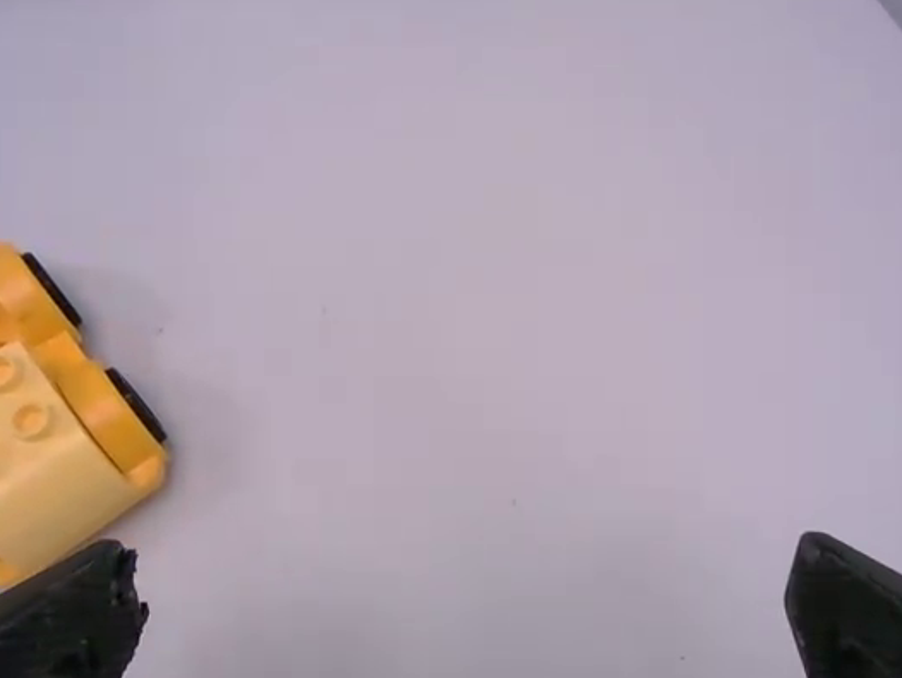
What's the distance between the gripper's fingertips and the block located at (x=28, y=484) in centimetres? 12.7
Lateral shift needed to align the end effector with the chassis located at (x=11, y=301) in centimetres? Positive means right. -12.8
Along the gripper's axis, how far is the chassis located at (x=11, y=301) ahead of the jaws in centimetres? 10.3
